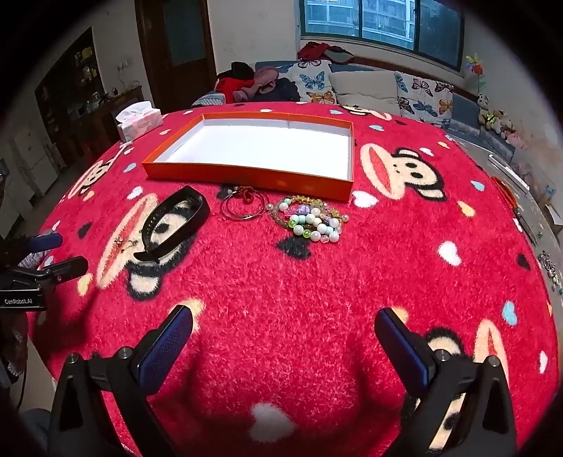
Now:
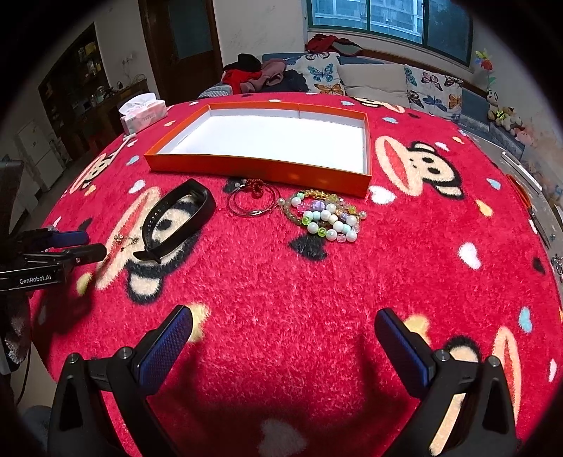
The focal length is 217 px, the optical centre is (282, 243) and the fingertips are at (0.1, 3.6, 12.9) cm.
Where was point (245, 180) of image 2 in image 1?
[237, 187]
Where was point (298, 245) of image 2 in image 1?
[284, 246]
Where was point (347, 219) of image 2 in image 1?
[330, 221]
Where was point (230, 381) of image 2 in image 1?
[223, 368]
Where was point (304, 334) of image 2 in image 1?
[289, 324]
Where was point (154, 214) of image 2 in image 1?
[152, 219]
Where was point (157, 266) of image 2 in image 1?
[155, 266]
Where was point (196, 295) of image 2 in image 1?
[192, 291]
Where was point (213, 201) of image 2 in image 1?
[207, 206]
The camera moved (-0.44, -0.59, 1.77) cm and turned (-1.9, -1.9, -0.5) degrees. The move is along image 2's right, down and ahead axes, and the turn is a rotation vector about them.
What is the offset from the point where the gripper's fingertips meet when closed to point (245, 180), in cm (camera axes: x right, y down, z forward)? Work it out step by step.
Same point in image 1: (237, 187)
Lens distortion: small
Corrected for the turn = (237, 187) rotated by (1.9, 1.9, 0.5) degrees = (245, 179)
Parallax in y = 179 − 180 = -1 px, too small to triangulate
Depth ≈ 23.4 cm
Right of the camera ≈ -4.1 cm
Down from the camera ≈ -7.0 cm
Offset = (right, down, depth) − fingertips = (-4.1, -7.0, 23.4) − (0.1, 3.6, 12.9) = (-4.2, -10.6, 10.5) cm
Between the fingers? no
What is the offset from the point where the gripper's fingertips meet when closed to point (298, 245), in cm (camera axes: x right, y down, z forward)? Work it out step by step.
Same point in image 1: (284, 246)
Lens distortion: small
Corrected for the turn = (284, 246) rotated by (1.9, 1.9, 0.5) degrees = (291, 239)
Parallax in x = 291 − 298 = -7 px, too small to triangulate
Depth ≈ 17.9 cm
Right of the camera = (x − centre x) × depth ÷ focal length = (298 − 282) × 17.9 ÷ 217 = 1.3 cm
Down from the camera = (y − centre y) × depth ÷ focal length = (245 − 243) × 17.9 ÷ 217 = 0.2 cm
Offset = (right, down, depth) − fingertips = (1.3, 0.2, 17.9) − (0.1, 3.6, 12.9) = (1.2, -3.4, 5.0) cm
Between the fingers? no
